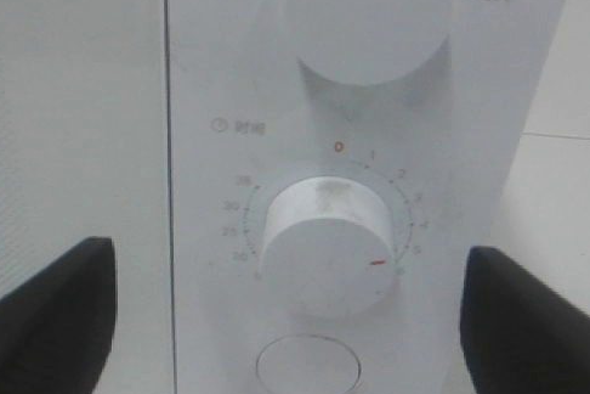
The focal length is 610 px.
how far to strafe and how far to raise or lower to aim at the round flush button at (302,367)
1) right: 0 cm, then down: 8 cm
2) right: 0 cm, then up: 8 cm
1) right: 0 cm, then down: 8 cm
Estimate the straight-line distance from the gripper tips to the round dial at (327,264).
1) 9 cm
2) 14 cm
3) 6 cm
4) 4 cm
4) 4 cm
